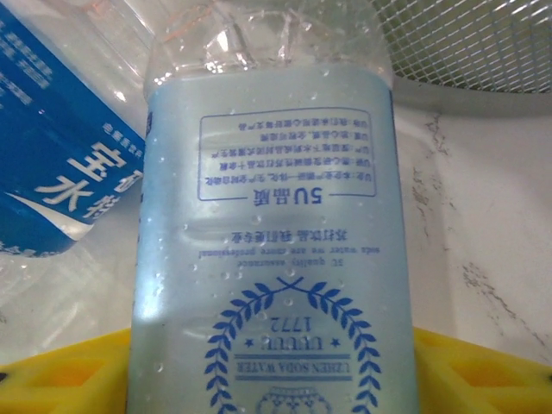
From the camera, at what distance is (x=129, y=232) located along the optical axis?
0.123 m

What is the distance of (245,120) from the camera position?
0.066 m

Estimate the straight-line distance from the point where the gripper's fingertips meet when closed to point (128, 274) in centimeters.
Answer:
6.0

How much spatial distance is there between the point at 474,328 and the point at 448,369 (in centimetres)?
4.6

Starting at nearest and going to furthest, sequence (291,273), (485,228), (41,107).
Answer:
(291,273)
(41,107)
(485,228)

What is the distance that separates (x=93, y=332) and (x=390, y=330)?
0.102 meters

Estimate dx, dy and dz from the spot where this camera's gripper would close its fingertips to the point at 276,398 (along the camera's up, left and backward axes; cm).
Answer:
(0.4, 0.1, 3.7)

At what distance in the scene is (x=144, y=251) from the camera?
68 mm

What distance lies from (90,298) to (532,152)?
159 millimetres

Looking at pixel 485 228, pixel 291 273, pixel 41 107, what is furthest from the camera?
pixel 485 228

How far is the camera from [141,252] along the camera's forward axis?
6.9 centimetres

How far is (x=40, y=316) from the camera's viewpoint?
12.0cm

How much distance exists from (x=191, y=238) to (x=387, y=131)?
4.5cm

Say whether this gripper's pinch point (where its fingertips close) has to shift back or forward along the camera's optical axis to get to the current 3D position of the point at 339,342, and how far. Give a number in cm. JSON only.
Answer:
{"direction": "back", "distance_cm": 3.5}

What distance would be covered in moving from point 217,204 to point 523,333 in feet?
0.330

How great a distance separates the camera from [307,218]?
6.2cm

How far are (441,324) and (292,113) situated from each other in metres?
0.082

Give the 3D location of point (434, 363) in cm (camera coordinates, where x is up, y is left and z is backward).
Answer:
(-3.1, -3.2, -6.8)

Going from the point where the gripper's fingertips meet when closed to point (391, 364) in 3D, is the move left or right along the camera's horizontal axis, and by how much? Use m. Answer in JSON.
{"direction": "right", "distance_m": 0.020}

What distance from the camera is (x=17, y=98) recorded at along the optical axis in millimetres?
77

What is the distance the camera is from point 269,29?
7.0cm

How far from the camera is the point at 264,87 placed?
0.220 ft

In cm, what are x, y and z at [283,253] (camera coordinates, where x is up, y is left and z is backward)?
(-0.8, -0.1, -6.1)

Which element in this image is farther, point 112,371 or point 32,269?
point 32,269

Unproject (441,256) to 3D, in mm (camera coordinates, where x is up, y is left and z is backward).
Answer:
(-15, -53, -109)

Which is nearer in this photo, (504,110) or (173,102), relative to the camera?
(173,102)
